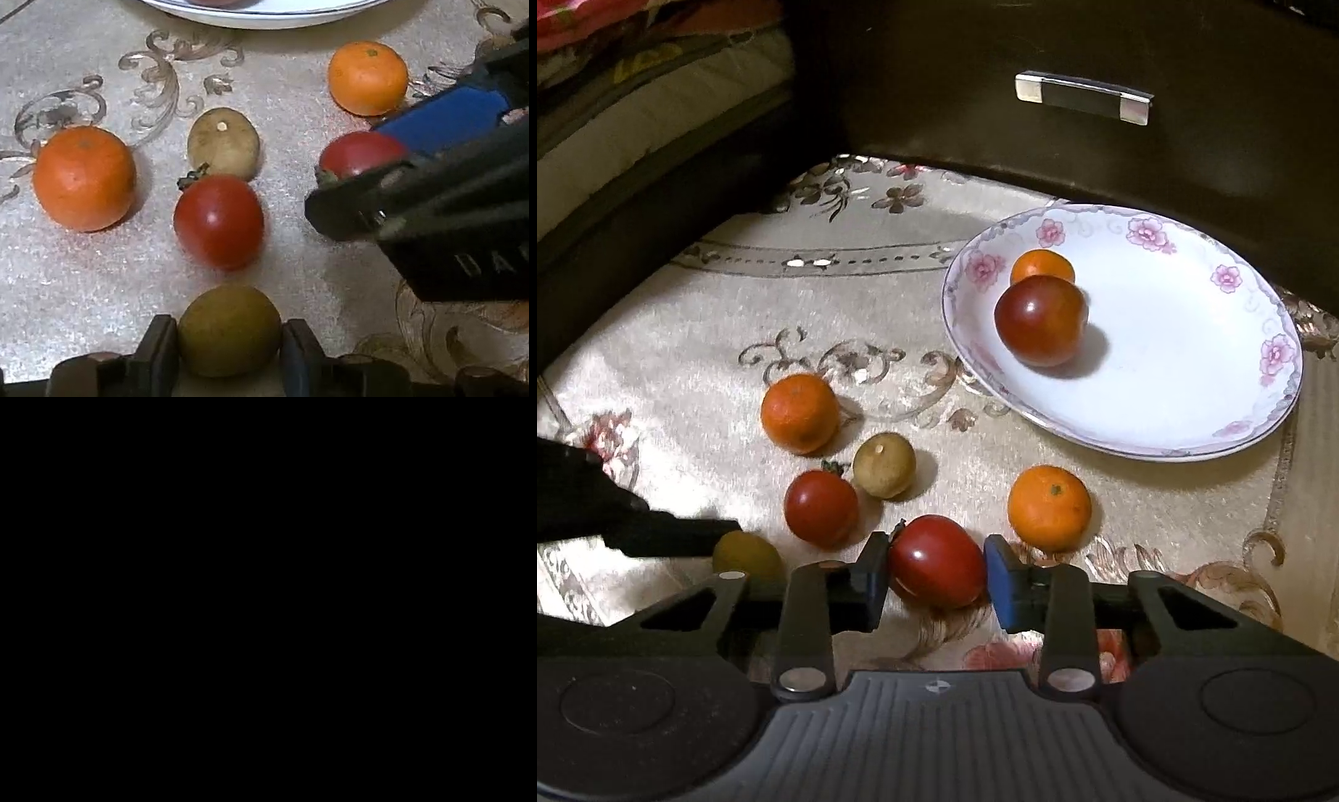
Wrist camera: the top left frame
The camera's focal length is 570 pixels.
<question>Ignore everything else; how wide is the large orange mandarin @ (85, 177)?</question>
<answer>Around 3.4 cm.</answer>
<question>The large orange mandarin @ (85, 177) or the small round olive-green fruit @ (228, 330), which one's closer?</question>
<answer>The small round olive-green fruit.</answer>
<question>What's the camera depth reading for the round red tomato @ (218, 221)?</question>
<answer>Around 16.6 cm.</answer>
